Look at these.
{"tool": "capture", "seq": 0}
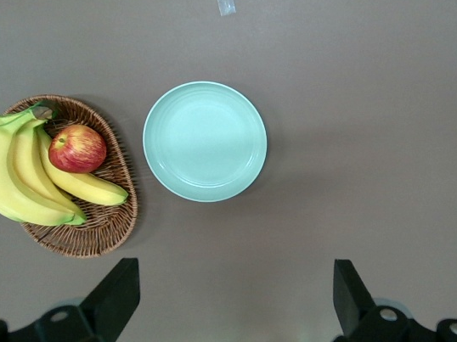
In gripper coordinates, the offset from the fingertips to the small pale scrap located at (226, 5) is 4.0 centimetres left, 24.2 centimetres up and 36.3 centimetres forward.
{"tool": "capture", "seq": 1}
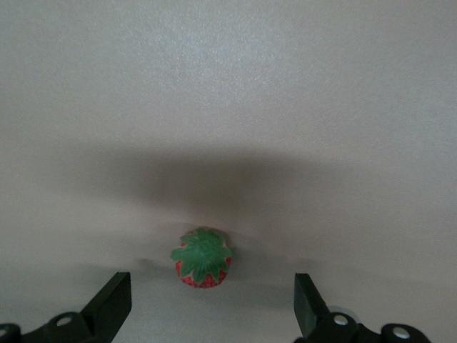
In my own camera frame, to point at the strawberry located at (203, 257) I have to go up.
